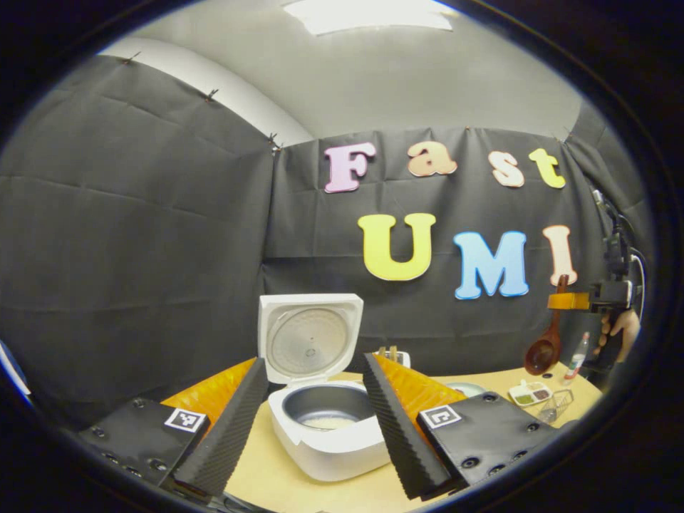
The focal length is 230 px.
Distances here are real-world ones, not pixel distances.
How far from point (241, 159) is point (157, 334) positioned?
111.8 cm

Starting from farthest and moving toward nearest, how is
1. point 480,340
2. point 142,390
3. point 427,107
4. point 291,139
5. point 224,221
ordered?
point 291,139
point 427,107
point 224,221
point 480,340
point 142,390

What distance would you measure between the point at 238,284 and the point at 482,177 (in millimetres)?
1386

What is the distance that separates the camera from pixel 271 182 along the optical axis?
1.386 metres

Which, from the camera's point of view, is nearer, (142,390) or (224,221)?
(142,390)

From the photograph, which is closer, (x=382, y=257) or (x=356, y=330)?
(x=356, y=330)

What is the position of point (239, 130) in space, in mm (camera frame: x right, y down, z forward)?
(-596, -892, 1087)

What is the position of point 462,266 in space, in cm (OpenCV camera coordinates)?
(53.4, 4.6, 90.1)

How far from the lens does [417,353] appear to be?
2.896 feet

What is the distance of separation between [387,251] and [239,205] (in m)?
0.803

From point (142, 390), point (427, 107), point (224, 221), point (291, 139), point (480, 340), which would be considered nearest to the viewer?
point (142, 390)

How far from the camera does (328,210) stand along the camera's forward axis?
3.872 ft

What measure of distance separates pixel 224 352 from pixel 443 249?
45.39 inches

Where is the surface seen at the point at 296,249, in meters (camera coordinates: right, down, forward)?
(-0.241, -0.045, 1.177)

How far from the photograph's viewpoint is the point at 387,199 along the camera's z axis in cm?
109.0

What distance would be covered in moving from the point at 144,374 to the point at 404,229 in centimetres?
131.6

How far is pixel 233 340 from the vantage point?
955 mm

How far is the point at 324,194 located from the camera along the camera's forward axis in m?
1.213

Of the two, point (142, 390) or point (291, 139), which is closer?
point (142, 390)

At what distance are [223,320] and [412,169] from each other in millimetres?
1278

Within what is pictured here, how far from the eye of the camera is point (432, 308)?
91.1cm

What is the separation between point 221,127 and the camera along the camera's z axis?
3.103 ft

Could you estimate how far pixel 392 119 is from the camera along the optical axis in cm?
243.0
